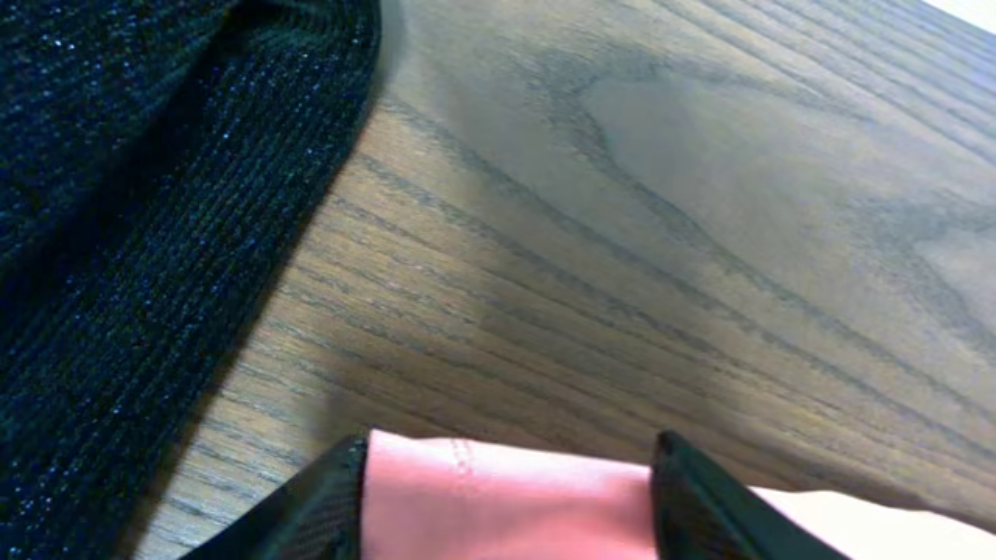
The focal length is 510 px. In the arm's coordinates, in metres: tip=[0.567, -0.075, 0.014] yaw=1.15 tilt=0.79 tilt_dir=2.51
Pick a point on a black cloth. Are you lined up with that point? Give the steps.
Black cloth: at (147, 192)
Going straight down, the gripper lands at: (479, 456)
Error right in the picture ≈ -0.073 m
Error up in the picture ≈ 0.051 m
Picture right, in the arm's axes = (cos(yaw), sin(yaw)) = (cos(1.15), sin(1.15)) = (0.408, 0.913)
Picture up, in the arm's axes = (-sin(yaw), cos(yaw)) = (-0.913, 0.408)
Move = error right · picture right + error up · picture up = -0.073 · (0.408, 0.913) + 0.051 · (-0.913, 0.408) = (-0.076, -0.046) m
Goal = tip + move = (0.567, -0.075) + (-0.076, -0.046) = (0.491, -0.121) m
Length of the move = √((-0.076)² + (-0.046)²) = 0.089 m
Lined up (within 0.02 m)? 0.089 ≥ 0.02, so no
